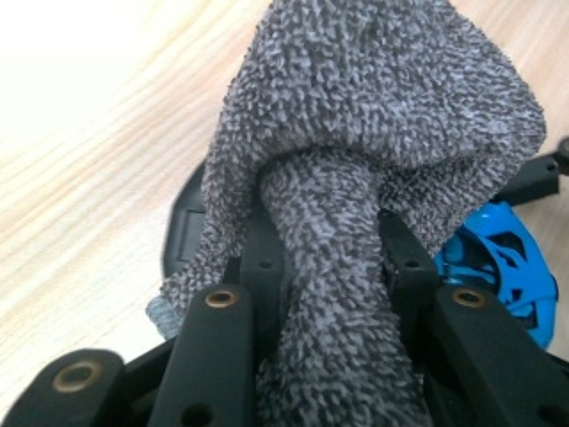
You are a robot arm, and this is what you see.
Input: Looking at this photo, what's the depth of the spot at pixel 89,342?
Output: 13.8 cm
Input: What's the distance to the car at 504,267 from the camera position?
Output: 14.4 cm
Input: The cloth at 372,134 or the spot at pixel 137,287, farther from camera?
Output: the spot at pixel 137,287
Input: Between the spot at pixel 461,317 and the spot at pixel 230,47, which is at greater depth?
Output: the spot at pixel 230,47
Input: How far into the scene is the spot at pixel 340,306, counting from the camera?
Output: 7.0 cm
